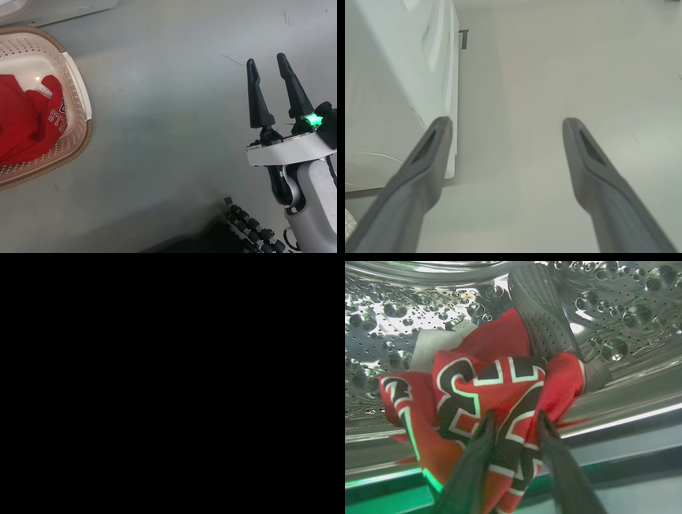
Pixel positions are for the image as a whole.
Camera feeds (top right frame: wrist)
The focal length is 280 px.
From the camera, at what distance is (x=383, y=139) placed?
0.303 metres

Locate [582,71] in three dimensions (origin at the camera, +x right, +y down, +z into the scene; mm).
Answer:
(132, -105, 559)

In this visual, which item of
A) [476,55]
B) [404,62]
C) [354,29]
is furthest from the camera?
[476,55]

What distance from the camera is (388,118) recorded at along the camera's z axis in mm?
278

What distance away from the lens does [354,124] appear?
10.96 inches

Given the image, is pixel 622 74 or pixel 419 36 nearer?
pixel 419 36

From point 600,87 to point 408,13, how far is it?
0.360 metres

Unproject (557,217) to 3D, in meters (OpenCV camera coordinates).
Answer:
(0.056, 0.120, 0.378)

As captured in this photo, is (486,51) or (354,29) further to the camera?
(486,51)

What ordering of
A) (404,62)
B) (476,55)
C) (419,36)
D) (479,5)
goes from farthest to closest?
(479,5) → (476,55) → (419,36) → (404,62)

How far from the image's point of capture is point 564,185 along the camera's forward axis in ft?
1.336

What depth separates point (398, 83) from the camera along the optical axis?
0.808 feet

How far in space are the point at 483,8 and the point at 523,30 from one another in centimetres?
16.0

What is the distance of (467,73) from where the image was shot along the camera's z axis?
0.587 m

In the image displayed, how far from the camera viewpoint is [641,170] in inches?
16.46

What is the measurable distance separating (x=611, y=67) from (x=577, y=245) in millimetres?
350

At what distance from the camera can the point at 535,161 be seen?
0.437 m

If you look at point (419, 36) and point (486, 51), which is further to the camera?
point (486, 51)

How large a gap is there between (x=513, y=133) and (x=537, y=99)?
8.9cm

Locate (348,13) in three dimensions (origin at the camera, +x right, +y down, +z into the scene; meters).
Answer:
(-0.116, -0.080, 0.192)

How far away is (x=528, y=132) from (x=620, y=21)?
37.6 centimetres

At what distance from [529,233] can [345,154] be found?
0.792ft

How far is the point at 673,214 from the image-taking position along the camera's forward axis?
375 mm
